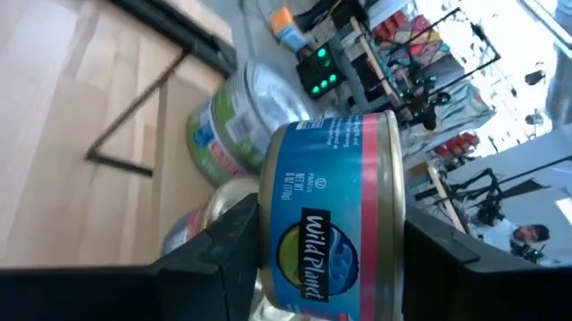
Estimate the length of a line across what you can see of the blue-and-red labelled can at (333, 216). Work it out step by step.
Real size ≈ 4.2 cm
Edges: (260, 218), (404, 215)
Apparent size = sqrt((404 - 260)^2 + (218 - 215)^2) = 144 px
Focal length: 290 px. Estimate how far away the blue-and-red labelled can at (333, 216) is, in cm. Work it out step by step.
Distance = focal length * real size / apparent size = 290 * 4.2 / 144 = 8.5 cm
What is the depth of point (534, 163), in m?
3.326
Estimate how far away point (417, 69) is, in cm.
358.3
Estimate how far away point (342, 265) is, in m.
0.083
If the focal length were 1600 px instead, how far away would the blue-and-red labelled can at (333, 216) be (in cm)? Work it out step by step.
Distance = focal length * real size / apparent size = 1600 * 4.2 / 144 = 46.7 cm
